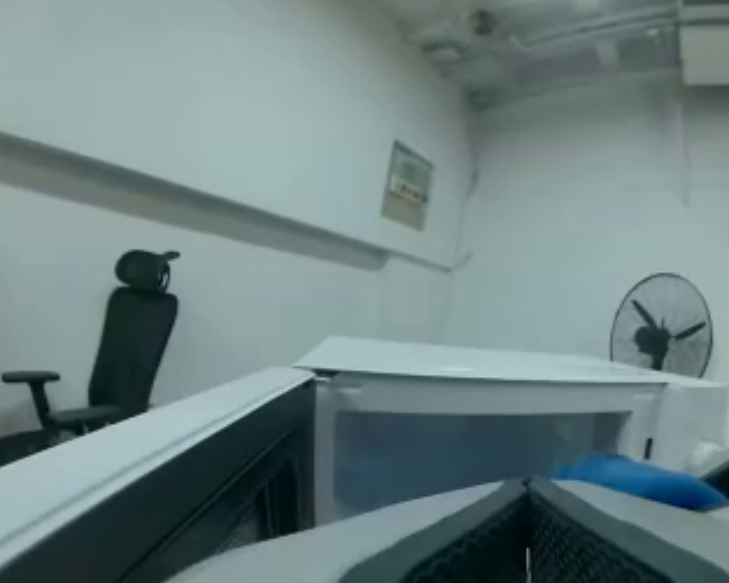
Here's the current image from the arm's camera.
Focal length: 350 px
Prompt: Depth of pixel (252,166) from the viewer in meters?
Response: 1.90 m

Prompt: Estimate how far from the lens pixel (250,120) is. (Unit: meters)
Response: 1.84 m

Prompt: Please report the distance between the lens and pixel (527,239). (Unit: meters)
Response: 2.50 m

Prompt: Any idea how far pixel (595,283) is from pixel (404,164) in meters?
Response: 1.64 m

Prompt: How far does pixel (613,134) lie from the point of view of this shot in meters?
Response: 2.06 m

